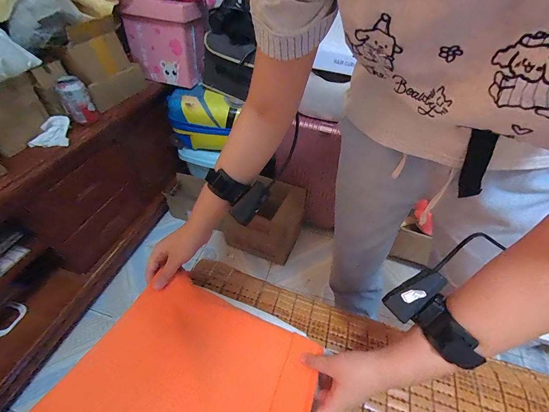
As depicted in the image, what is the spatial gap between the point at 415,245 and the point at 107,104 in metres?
1.14

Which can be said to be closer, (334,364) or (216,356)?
(334,364)

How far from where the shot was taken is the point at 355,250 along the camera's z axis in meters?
0.60

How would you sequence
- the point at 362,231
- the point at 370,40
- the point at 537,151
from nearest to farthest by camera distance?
the point at 370,40, the point at 537,151, the point at 362,231

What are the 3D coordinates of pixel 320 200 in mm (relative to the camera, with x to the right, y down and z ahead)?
(189, -21, 1095)

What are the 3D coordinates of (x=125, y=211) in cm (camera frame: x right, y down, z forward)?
(-57.2, 2.1, 101.6)

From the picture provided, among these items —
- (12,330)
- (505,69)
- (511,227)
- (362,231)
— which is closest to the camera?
(505,69)

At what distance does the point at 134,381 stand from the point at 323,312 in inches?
11.76

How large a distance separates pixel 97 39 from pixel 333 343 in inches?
37.87

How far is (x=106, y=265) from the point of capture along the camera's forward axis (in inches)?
37.02

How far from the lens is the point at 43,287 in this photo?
848 mm

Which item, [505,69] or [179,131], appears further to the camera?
[179,131]

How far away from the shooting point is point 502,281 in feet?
0.84

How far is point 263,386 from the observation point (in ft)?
1.22

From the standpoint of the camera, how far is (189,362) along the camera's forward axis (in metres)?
0.37

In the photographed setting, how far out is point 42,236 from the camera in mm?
739

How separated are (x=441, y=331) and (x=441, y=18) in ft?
0.93

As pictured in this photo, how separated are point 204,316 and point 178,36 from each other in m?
0.88

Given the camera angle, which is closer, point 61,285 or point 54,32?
point 54,32

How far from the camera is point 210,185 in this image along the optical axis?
405 mm

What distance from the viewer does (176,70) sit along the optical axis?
0.94 metres

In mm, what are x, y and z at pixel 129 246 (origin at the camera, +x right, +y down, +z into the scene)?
(-579, 163, 1053)

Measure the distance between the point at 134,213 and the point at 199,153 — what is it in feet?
1.16
